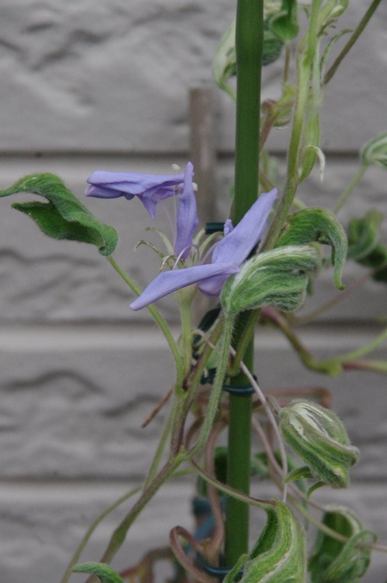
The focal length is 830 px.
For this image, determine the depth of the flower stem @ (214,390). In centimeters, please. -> 36.8 cm
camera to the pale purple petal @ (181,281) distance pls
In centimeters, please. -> 34.1 cm
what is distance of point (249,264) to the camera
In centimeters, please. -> 35.6 cm
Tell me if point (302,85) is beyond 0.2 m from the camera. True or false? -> true
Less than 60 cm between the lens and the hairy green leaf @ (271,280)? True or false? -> true
